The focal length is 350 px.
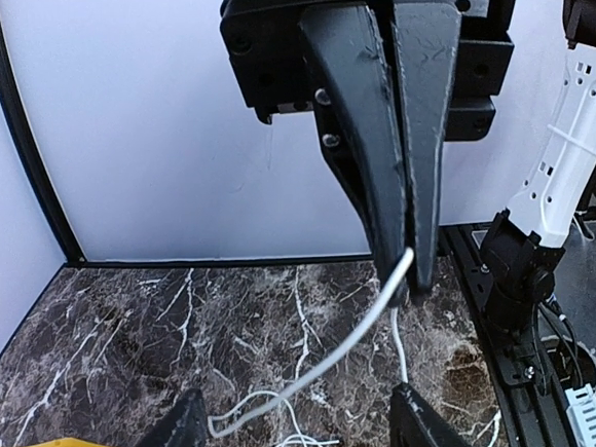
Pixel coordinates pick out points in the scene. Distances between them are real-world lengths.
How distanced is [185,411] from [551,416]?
393 millimetres

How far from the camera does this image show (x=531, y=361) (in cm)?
32.5

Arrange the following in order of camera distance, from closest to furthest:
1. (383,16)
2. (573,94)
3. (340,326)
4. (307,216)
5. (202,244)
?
1. (383,16)
2. (573,94)
3. (340,326)
4. (307,216)
5. (202,244)

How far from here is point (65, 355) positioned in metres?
0.41

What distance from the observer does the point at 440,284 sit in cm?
46.9

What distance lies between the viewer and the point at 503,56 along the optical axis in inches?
4.03

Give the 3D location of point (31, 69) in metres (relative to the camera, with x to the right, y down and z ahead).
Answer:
(-0.460, -0.264, 0.445)

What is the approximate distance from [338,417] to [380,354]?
0.10m

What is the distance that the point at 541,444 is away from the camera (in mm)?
251

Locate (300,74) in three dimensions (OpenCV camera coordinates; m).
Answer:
(0.001, -0.053, 0.118)

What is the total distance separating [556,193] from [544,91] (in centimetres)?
28.3

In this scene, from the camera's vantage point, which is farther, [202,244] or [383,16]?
[202,244]

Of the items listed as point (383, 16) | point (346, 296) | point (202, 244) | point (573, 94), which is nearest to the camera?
point (383, 16)

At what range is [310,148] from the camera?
51.2cm

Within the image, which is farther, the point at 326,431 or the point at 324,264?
the point at 324,264

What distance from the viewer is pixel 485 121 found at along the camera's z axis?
0.12m

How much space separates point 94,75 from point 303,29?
0.52 metres

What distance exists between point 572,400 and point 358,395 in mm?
254

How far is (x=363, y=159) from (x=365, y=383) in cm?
34.4

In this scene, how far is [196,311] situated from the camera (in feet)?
1.56

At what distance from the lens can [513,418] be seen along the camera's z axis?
287mm

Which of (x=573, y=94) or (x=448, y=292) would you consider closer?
(x=573, y=94)

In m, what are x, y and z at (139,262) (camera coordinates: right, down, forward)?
(-0.293, 0.073, 0.605)
